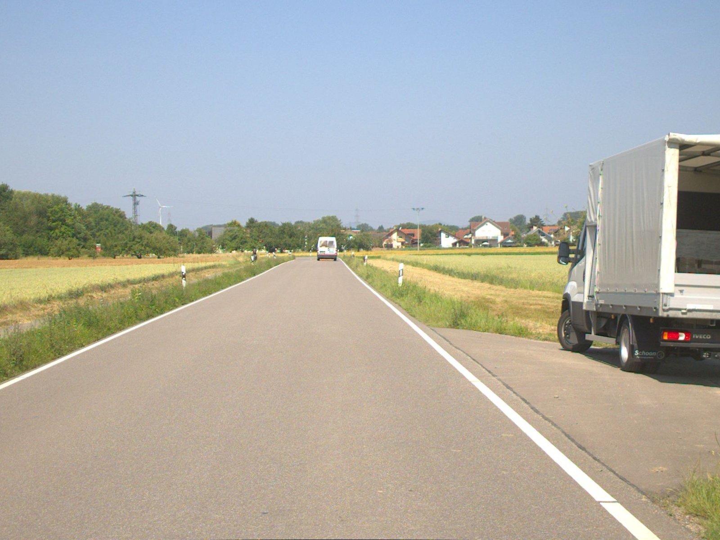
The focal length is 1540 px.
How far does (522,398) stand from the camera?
15258 mm

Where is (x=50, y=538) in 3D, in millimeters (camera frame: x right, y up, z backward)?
(-1614, -1391, -8010)

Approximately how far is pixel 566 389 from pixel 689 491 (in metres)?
6.77

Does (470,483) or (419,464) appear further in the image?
(419,464)

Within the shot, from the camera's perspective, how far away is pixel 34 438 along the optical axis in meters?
12.5

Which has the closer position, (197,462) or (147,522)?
(147,522)

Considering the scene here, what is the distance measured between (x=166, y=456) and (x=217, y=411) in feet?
9.67

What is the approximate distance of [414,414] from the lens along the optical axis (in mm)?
13683

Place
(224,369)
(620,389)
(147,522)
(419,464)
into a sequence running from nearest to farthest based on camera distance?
(147,522)
(419,464)
(620,389)
(224,369)

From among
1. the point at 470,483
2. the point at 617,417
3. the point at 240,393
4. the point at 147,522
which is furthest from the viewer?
the point at 240,393

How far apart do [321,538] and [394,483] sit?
1838 mm

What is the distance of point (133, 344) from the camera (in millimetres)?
24674

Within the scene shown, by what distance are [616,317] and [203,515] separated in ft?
47.2

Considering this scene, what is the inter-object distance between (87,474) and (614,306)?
12000 mm

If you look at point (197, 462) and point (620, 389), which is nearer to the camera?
point (197, 462)

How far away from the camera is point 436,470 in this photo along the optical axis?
10.3 meters

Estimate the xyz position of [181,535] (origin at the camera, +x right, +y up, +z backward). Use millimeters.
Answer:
(-921, -1362, -7960)

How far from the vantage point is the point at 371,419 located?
521 inches

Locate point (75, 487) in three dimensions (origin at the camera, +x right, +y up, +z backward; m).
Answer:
(-1.79, -1.36, -9.69)

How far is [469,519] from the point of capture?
28.0 ft

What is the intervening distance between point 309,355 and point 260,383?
369 cm

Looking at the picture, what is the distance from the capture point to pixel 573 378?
58.6 feet

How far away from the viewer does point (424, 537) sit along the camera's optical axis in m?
7.97
